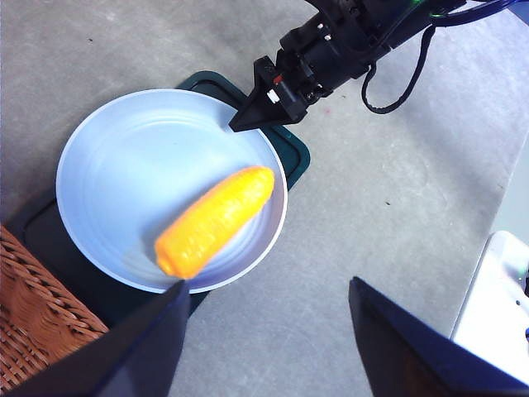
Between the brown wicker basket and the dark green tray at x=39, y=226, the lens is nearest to the brown wicker basket.
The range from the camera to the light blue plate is 0.365 meters.
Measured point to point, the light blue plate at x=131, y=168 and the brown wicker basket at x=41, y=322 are 0.157 meters apart.
